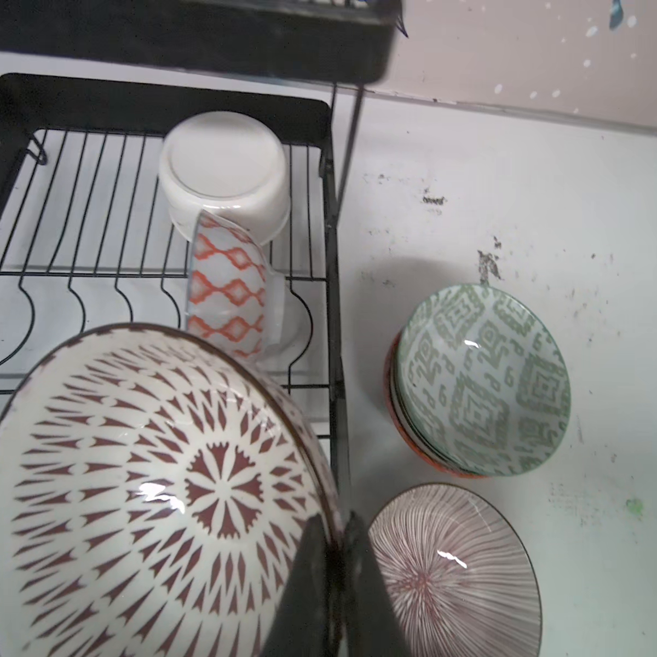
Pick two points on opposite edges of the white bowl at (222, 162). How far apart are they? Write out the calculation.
Real span ≈ 9.9 cm
Edges: (158, 173), (289, 180)
Span in pixels = √((289 - 158)² + (180 - 173)²) = 131 px
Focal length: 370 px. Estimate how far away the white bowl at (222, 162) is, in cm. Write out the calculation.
Depth = focal length · real span / span in pixels = 370 · 9.9 / 131 = 28.0 cm
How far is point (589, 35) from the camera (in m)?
0.432
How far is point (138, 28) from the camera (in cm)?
9.5
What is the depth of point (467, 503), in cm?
24.3
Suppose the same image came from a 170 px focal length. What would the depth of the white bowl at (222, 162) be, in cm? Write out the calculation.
Depth = focal length · real span / span in pixels = 170 · 9.9 / 131 = 12.8 cm
